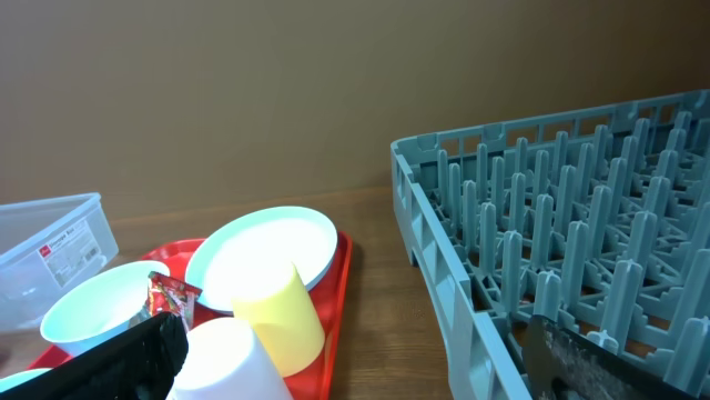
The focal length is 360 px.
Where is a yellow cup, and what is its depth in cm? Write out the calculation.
Pixel: (272, 303)
Edge pixels: (253, 269), (303, 368)
Size in the image = √((303 − 253)² + (368 − 269)²) = 111 px
Actual size ≈ 9.4 cm
Depth = focal length × actual size / size in the image = 360 × 9.4 / 111 = 30.5 cm
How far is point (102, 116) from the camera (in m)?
0.591
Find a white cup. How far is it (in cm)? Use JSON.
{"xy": [227, 371], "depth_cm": 21.5}
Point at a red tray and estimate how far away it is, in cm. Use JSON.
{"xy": [308, 383], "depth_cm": 29.2}
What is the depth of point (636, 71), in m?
0.530
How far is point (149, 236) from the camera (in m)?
0.591
